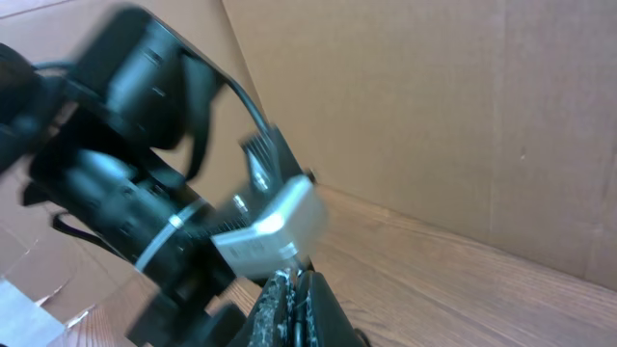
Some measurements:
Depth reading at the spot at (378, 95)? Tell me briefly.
24.3 inches, roughly.
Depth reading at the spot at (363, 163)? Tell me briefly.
30.3 inches, roughly.
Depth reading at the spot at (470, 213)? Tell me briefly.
24.0 inches, roughly.
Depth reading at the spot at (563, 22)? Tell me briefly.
14.0 inches, roughly.
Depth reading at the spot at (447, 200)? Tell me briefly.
25.0 inches, roughly.
